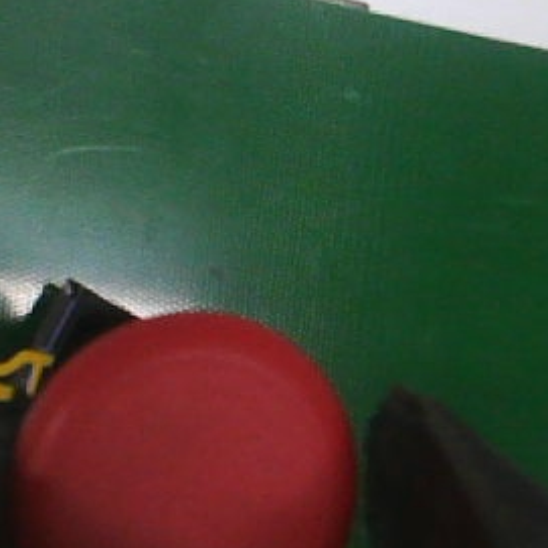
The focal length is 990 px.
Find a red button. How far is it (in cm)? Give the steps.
Pixel: (189, 458)
Opposite edges: (17, 492), (354, 492)
Size in pixels = 354 - 17 = 337 px
Actual size: about 3.8 cm
Distance from the camera = focal length * actual size / size in pixels = 990 * 3.8 / 337 = 11.2 cm
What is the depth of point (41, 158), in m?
0.181
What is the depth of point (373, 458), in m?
0.122
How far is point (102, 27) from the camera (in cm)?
18.5
